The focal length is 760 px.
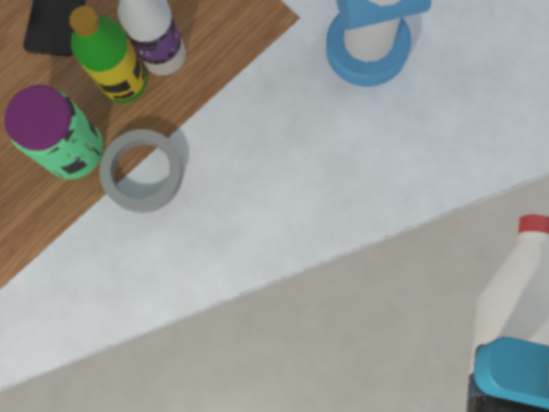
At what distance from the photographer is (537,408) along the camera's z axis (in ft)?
1.973

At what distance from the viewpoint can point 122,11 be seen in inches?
33.06

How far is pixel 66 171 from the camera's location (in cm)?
92.7

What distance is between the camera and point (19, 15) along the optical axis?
3.346ft

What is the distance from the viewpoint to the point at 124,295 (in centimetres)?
94.4

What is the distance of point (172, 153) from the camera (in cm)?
95.0
